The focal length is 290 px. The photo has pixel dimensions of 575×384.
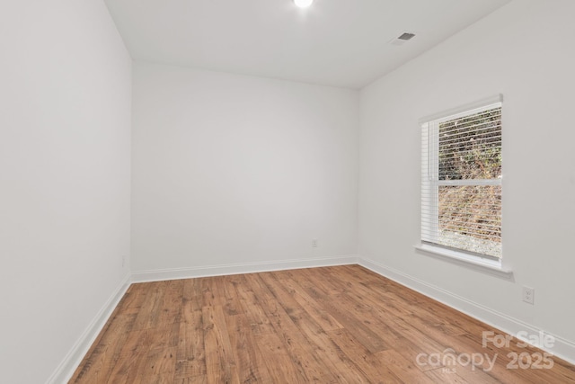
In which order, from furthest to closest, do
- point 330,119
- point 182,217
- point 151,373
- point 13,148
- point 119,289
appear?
point 330,119, point 182,217, point 119,289, point 151,373, point 13,148

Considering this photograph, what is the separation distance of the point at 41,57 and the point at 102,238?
1.46 metres

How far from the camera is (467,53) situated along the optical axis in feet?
8.79

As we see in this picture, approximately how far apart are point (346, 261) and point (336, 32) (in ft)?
9.90

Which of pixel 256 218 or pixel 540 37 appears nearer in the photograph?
pixel 540 37

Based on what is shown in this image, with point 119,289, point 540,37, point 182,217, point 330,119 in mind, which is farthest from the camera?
point 330,119

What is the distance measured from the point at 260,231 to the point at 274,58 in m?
2.16

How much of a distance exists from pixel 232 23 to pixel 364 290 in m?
3.00

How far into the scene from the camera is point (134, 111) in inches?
136

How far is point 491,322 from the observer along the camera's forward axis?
2.42 meters

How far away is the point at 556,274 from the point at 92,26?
12.2 feet

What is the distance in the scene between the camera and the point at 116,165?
2.82 meters

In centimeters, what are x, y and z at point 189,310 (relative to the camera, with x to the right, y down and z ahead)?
(-89, 107, 266)

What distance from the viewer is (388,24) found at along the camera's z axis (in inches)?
105

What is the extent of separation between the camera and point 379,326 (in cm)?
237

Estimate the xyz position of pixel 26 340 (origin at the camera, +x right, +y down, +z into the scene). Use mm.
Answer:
(-1148, 652, 1293)

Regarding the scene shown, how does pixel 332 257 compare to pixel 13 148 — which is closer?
pixel 13 148

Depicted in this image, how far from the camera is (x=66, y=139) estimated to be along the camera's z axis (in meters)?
1.70

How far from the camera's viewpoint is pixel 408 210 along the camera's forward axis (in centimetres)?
344

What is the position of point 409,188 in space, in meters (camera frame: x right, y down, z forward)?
(1.42, -0.04, 3.43)

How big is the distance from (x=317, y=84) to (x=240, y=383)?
3.71 meters

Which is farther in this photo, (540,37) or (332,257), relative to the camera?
(332,257)

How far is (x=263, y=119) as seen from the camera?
13.0 ft
